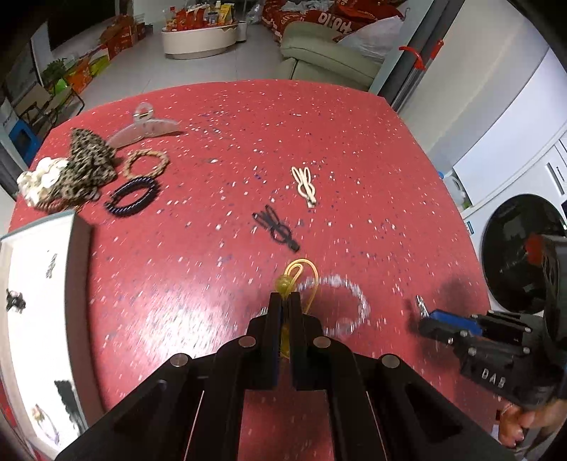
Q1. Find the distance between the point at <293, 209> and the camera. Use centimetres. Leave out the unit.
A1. 22.0

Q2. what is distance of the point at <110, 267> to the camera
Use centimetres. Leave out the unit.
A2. 15.8

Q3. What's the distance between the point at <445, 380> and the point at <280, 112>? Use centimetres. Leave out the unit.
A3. 43.3

